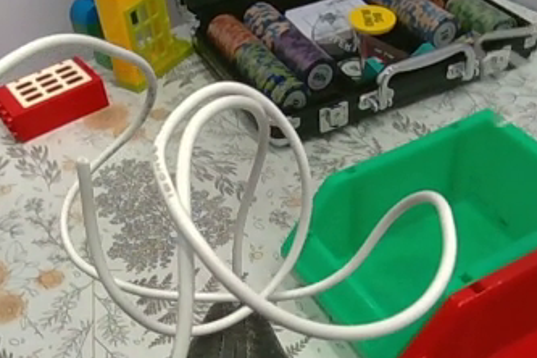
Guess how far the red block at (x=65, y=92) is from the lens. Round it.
24 inches
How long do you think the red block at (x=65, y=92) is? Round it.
4 inches
